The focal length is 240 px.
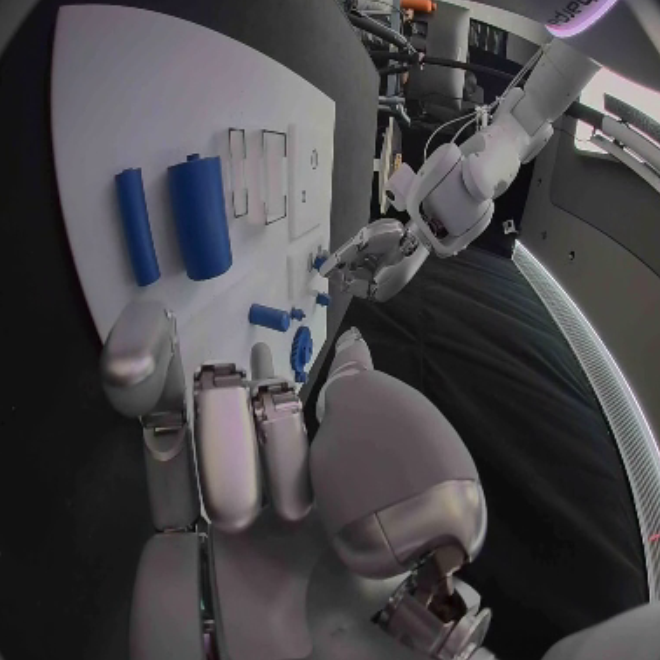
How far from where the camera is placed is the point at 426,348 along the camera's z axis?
115.5 cm

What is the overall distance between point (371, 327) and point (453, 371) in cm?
45.6

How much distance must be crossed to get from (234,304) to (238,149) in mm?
102

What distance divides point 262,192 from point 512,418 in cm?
116.5

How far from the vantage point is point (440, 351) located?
3.745 ft

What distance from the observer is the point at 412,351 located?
1.128 metres

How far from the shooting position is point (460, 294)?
64.18 inches

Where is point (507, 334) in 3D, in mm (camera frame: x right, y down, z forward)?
(1174, 0, 1311)

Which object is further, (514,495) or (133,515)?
(514,495)

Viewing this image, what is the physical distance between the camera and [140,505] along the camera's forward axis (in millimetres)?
116

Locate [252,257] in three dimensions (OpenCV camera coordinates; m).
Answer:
(-0.072, -0.055, 0.210)

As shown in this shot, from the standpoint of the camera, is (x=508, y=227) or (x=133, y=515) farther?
(x=508, y=227)

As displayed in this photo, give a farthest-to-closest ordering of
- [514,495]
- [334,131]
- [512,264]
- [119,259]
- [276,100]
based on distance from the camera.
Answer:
1. [512,264]
2. [514,495]
3. [334,131]
4. [276,100]
5. [119,259]

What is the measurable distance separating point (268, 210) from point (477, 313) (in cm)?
166.0

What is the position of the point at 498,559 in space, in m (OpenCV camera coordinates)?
(0.514, 0.537, 0.461)

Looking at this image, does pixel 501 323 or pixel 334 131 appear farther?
pixel 501 323

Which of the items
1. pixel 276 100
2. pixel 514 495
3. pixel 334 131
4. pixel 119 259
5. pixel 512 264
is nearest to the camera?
pixel 119 259

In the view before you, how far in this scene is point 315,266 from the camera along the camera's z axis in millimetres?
356

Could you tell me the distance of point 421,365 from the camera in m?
1.059

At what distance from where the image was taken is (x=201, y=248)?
0.404 ft

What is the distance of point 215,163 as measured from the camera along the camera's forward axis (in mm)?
112

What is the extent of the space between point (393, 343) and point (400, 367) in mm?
147

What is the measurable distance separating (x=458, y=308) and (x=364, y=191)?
116.1 cm
